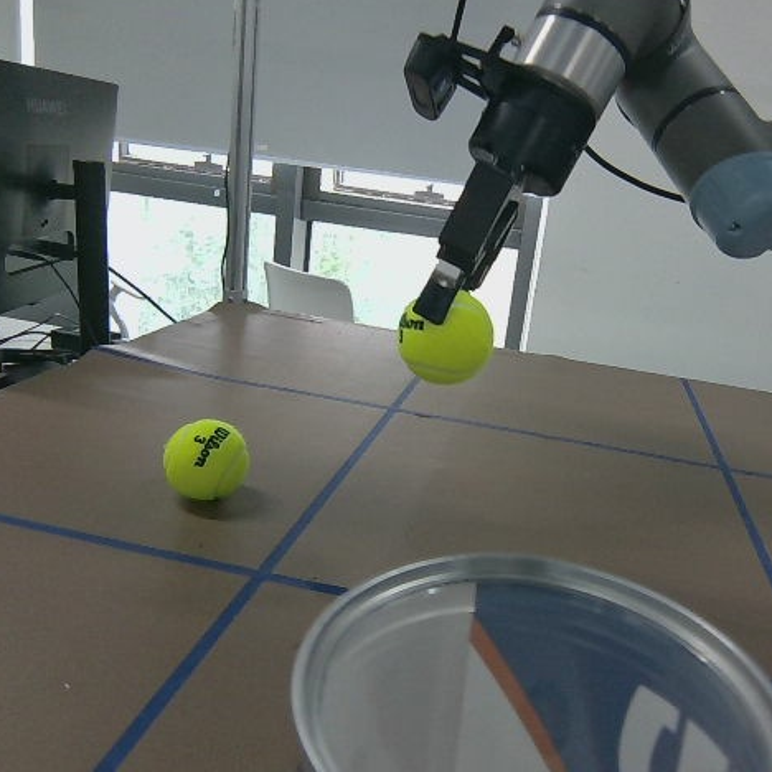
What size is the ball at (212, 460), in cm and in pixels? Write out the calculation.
True size ≈ 6.7 cm
Opposite edges: (164, 460), (248, 460)
Size in pixels = 248 − 164 = 84 px
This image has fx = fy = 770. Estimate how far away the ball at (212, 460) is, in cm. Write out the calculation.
Distance = focal length × true size ÷ size in pixels = 770 × 6.7 ÷ 84 = 61.4 cm
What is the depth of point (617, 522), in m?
0.721
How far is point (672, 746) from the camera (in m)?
0.435
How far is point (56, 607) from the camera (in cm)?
48.9
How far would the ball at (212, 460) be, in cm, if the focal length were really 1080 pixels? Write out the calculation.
Distance = focal length × true size ÷ size in pixels = 1080 × 6.7 ÷ 84 = 86.1 cm
